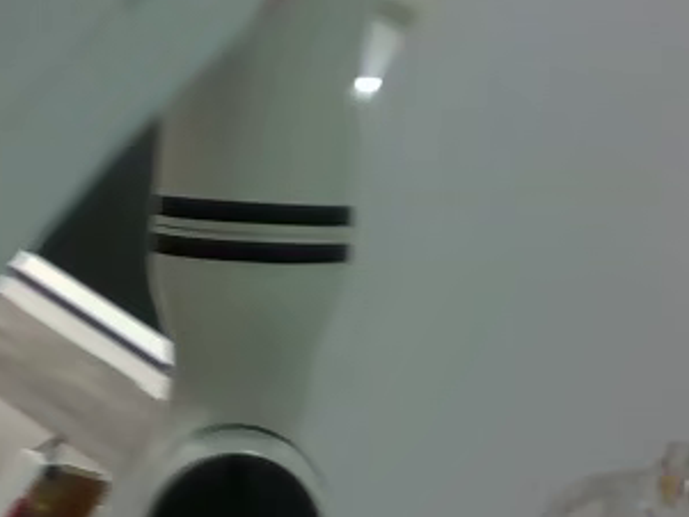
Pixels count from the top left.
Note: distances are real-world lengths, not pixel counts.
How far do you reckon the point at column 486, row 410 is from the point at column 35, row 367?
2.893 meters.

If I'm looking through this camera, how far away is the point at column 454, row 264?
0.732 meters.

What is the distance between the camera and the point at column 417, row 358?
0.729 meters.

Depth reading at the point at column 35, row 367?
3.475 meters.

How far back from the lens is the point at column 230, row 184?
0.414 meters.

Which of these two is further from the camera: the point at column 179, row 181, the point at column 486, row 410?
The point at column 486, row 410.

